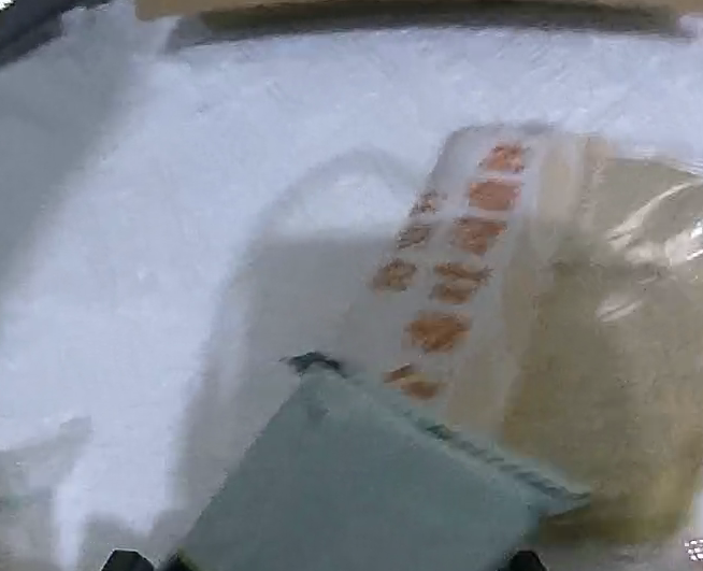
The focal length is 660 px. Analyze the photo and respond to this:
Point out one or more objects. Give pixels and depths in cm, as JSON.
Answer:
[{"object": "grey-blue pouch", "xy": [366, 545], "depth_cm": 10.2}]

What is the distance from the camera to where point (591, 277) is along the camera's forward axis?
146 mm

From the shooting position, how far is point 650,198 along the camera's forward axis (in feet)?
0.520

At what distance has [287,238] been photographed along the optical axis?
212 millimetres

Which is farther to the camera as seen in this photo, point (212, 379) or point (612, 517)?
point (212, 379)

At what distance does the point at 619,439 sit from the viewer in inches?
4.69

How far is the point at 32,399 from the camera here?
0.191 meters

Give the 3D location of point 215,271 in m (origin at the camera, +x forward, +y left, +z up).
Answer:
(0.210, 0.043, 0.005)

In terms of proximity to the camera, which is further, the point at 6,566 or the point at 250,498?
the point at 6,566

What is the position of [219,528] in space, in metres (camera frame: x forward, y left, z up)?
(0.112, 0.024, -0.044)

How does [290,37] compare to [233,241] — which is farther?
[290,37]

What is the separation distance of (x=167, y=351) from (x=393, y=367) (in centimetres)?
8.0

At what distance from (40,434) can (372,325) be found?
10.8cm

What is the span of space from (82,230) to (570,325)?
187 mm

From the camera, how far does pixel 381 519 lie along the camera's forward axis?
103 mm

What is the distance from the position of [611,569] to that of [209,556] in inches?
3.23

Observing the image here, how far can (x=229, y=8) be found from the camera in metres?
0.285

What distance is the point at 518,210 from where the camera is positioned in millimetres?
165
